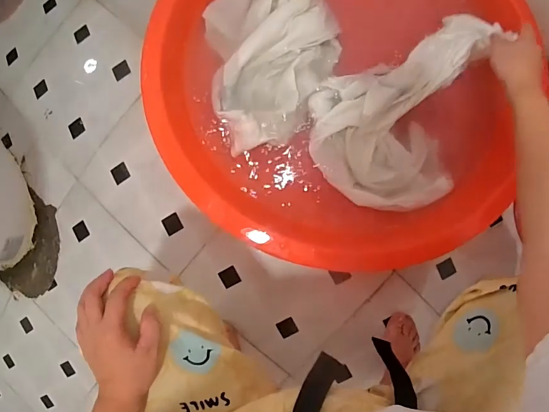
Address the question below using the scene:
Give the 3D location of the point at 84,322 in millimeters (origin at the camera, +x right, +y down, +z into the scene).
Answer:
(-207, 117, 372)

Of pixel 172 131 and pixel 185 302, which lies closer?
pixel 185 302

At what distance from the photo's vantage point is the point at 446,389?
381 mm

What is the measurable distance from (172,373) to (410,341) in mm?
496

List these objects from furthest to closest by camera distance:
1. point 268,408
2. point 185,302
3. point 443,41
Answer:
point 443,41, point 185,302, point 268,408

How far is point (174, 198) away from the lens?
29.28 inches

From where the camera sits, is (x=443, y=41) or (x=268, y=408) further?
(x=443, y=41)

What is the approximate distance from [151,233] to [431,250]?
0.526 m

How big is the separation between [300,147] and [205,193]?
7.00 inches

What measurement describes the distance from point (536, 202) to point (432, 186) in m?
0.355

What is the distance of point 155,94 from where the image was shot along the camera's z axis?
23.14 inches

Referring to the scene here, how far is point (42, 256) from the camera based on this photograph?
0.766 metres

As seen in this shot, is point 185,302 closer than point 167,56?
Yes

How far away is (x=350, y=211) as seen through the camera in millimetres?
648

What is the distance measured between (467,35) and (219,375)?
25.51 inches

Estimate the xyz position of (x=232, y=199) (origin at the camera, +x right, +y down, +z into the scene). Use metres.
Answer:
(-0.069, -0.011, 0.648)

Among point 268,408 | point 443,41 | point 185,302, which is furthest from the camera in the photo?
point 443,41

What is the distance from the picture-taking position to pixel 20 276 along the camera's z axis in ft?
2.541

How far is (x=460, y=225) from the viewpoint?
65.0 centimetres

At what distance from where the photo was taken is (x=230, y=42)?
25.96 inches

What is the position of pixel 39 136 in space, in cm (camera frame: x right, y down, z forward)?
(-53.0, -17.2, 75.8)

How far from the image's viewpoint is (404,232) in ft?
2.097

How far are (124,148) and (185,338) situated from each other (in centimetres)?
46.8
